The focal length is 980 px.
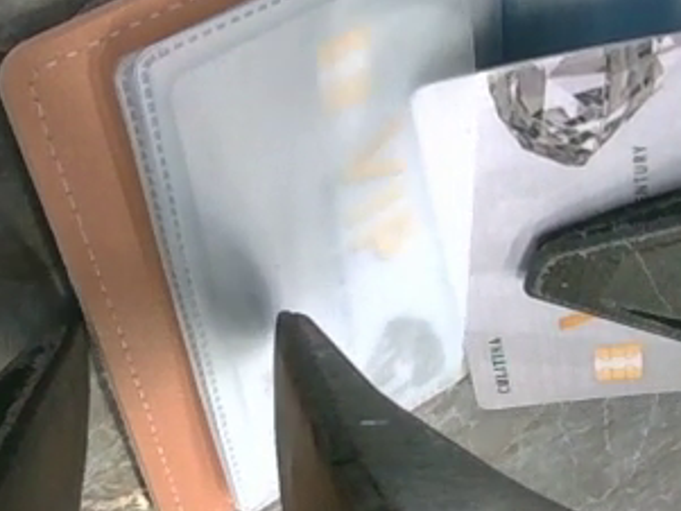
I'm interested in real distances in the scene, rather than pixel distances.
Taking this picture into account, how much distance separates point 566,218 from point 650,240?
0.014 m

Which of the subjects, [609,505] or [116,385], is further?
[609,505]

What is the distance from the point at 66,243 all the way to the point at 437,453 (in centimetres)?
6.3

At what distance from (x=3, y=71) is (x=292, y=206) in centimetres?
4.9

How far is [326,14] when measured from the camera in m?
0.136

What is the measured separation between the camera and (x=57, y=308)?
0.469ft

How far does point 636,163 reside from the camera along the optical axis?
6.34 inches

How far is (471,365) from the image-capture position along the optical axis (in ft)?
0.633

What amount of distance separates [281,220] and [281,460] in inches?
1.44

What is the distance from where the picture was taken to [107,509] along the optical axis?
0.566 feet

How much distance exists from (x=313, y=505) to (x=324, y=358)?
0.027 meters

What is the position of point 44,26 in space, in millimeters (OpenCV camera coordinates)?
(-38, -29, 119)

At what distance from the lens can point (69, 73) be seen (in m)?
0.120

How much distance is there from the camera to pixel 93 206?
0.132m

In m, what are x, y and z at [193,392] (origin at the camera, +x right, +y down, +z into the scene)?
(-0.025, 0.022, 0.159)

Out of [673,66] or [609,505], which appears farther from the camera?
[609,505]

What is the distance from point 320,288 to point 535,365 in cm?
5.5

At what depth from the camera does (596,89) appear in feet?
0.486

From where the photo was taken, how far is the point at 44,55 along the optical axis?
0.118 meters

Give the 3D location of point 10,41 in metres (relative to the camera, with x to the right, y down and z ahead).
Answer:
(-0.041, -0.027, 0.117)
